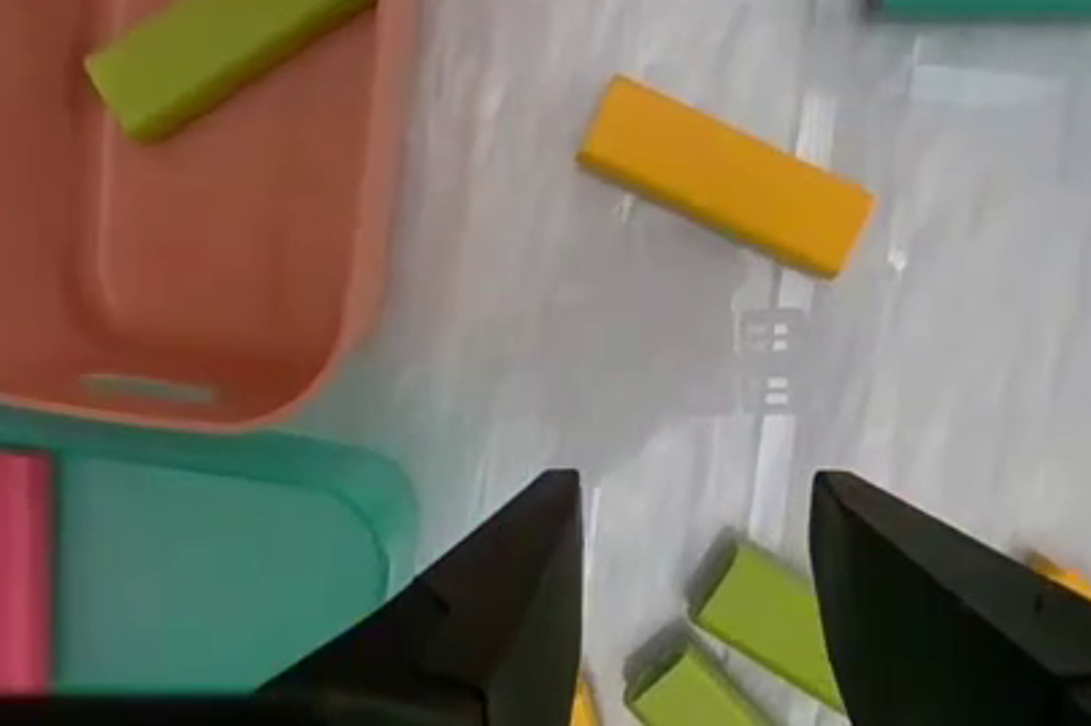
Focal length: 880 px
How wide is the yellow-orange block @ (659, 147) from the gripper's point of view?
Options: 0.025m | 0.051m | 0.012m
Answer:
0.025m
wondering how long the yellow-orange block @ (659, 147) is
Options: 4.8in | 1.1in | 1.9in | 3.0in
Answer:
3.0in
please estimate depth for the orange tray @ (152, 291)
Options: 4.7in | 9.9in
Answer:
9.9in
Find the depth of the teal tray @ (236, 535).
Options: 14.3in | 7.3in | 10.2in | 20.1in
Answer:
10.2in
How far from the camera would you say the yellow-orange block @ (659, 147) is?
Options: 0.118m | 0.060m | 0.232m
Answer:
0.232m
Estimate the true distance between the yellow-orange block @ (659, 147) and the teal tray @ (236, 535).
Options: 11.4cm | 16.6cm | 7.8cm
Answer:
16.6cm
